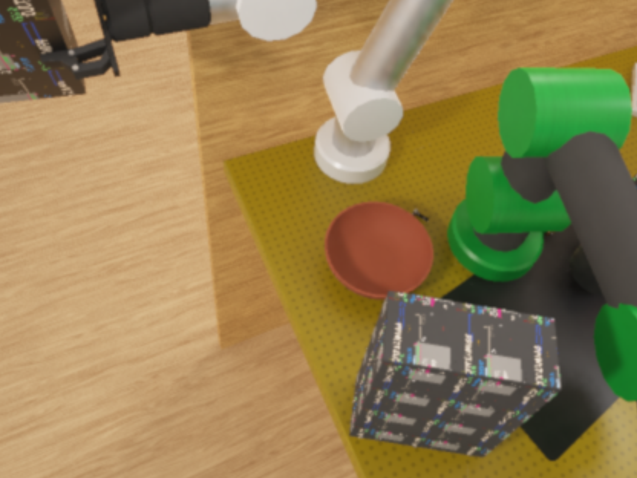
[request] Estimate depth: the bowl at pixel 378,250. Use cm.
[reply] 81.3 centimetres
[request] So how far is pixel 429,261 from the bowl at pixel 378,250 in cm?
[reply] 7.3 centimetres
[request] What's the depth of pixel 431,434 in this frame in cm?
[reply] 65.0 centimetres
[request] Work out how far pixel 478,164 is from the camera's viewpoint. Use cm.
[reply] 73.1 centimetres
